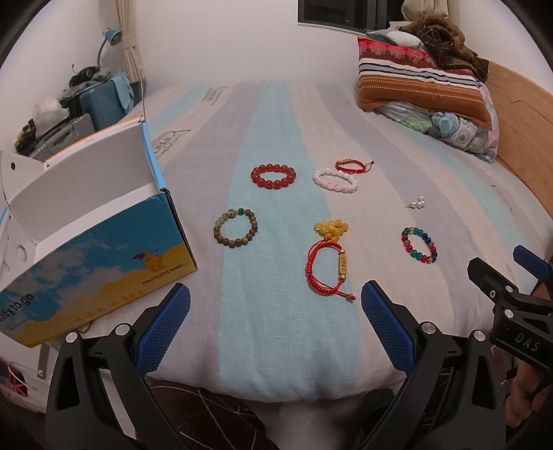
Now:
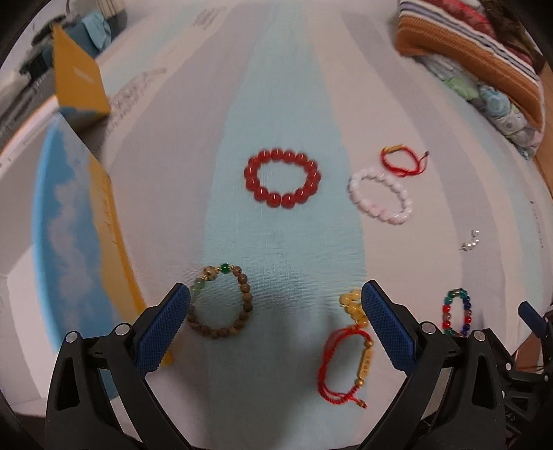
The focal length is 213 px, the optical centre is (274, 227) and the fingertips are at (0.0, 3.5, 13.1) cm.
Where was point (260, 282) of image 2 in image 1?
[262, 219]
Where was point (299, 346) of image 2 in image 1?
[291, 252]
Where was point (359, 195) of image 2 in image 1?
[319, 179]
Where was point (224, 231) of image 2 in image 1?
[240, 197]
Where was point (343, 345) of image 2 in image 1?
[322, 252]
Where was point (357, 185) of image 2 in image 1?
[318, 176]
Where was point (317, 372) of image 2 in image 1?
[306, 268]
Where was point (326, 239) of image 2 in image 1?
[302, 200]
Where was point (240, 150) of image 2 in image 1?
[248, 166]
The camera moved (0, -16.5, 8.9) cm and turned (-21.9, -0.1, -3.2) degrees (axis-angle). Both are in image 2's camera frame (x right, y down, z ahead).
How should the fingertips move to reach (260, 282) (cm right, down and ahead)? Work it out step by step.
Match in image 1: (262, 219)
Lens distortion: small
Without the rotation = (262, 219) rotated by (21.9, 0.1, 3.2) degrees = (264, 131)
Shift in y = 131 - 282 = -151 px
Pixels from centre = 131 - 227 = -96 px
Depth = (focal length * move down - pixels from centre * move ahead) / shift = (213 * (-16.5) - (-96) * 8.9) / (-151) = (-3514.5 - (-854.4)) / (-151) = -2660.1 / (-151) = 17.6 cm
Right of the camera = (x - centre x) * depth / focal length = (260 - 274) * 17.6 / 213 = -1.2 cm
Down from the camera = (y - centre y) * depth / focal length = (282 - 227) * 17.6 / 213 = 4.5 cm
From the fingertips = (right, down, depth) - fingertips = (-1.2, 4.5, 17.6) - (0.0, 3.5, 13.1) = (-1.2, 1.0, 4.5) cm
If I closed now, would that point be between the fingertips? no
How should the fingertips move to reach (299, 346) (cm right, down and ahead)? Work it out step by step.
Match in image 1: (291, 252)
Lens distortion: too large to triangulate
Depth ≈ 15.5 cm
Right of the camera ≈ 2.1 cm
Down from the camera ≈ 9.8 cm
From the fingertips = (right, down, depth) - fingertips = (2.1, 9.8, 15.5) - (0.0, 3.5, 13.1) = (2.1, 6.3, 2.4) cm
If I closed now, would that point be between the fingertips? no
